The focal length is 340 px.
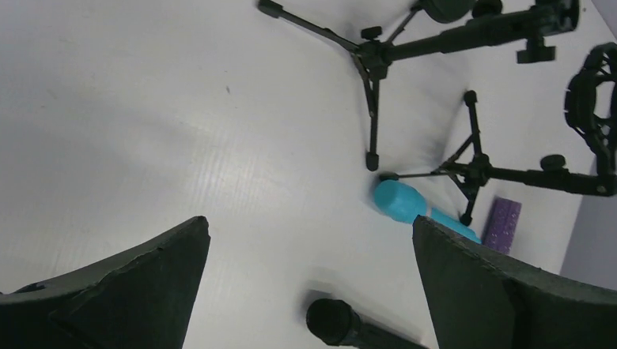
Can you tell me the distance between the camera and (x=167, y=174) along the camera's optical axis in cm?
30.0

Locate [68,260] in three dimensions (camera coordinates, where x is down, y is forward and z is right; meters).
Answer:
(0.068, 0.270, -0.189)

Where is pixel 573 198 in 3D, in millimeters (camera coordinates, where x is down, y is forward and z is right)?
(51, 707, 564)

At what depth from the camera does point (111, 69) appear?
27.0 centimetres

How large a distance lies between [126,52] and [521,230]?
0.662 m

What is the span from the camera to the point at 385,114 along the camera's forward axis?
41.5 cm

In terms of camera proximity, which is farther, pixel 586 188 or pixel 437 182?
pixel 437 182

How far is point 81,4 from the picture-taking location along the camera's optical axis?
255 millimetres

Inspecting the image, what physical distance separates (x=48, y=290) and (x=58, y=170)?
237 millimetres

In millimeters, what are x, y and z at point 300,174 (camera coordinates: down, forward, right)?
(0, 366, -8)

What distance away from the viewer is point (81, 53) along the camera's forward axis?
259 millimetres

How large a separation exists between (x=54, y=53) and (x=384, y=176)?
33.8cm

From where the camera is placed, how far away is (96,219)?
277mm

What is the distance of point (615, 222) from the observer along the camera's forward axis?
70.7cm

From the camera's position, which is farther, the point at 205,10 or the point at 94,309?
the point at 205,10

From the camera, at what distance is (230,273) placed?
1.116 feet

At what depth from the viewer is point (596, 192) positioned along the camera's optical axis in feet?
1.034

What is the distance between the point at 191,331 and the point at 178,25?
278mm

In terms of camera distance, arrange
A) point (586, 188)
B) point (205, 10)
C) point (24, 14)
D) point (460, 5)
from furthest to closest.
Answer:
point (460, 5) > point (586, 188) > point (205, 10) > point (24, 14)

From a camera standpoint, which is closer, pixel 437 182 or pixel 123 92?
pixel 123 92

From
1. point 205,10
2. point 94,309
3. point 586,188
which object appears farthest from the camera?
point 586,188

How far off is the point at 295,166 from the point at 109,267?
0.279 m

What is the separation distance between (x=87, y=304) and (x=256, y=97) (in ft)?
0.924
